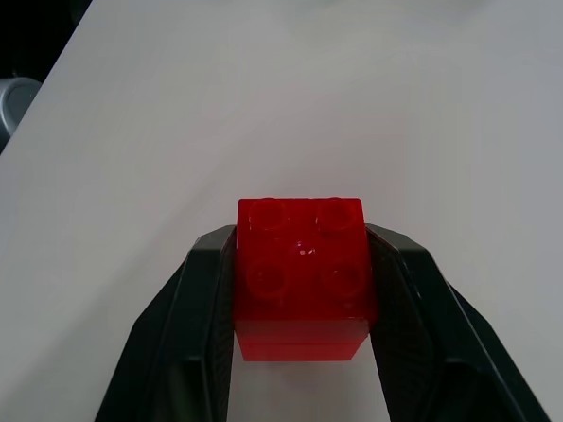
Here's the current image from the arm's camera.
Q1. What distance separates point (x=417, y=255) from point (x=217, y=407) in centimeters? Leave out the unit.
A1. 4.5

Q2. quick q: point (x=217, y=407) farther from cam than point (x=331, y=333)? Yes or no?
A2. no

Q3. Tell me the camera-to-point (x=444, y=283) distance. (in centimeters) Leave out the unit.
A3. 6.6

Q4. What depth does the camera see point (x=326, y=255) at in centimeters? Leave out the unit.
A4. 8.4

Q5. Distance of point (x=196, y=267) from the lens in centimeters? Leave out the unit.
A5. 6.9

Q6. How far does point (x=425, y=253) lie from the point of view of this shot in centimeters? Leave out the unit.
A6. 7.2

